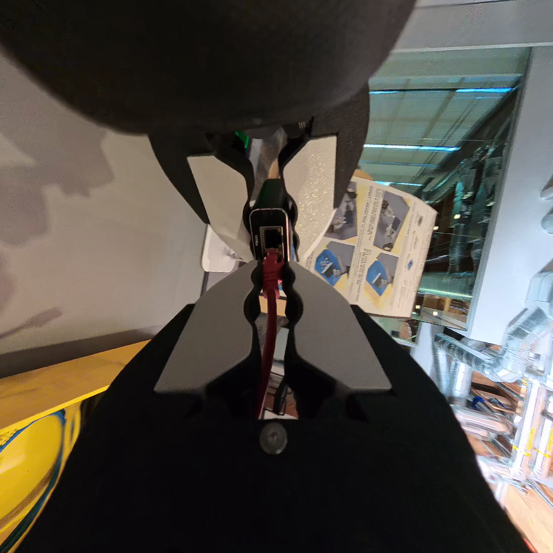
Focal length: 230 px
Depth ordering question: the surface at x=511, y=85 in front of the plug @ x=272, y=257 relative to the camera? Nope
Camera distance of the surface at x=413, y=114? 3.98 m
the surface at x=455, y=407 further than 5 m from cam Nope
Is the surface at x=527, y=400 more than 4.3 m from where the picture was taken? Nope
How far do you reckon the plug @ x=272, y=257 is from the surface at x=455, y=407? 3.54 m
I need to know if the surface at x=61, y=309 is closer than 0.2 m to the camera. Nope
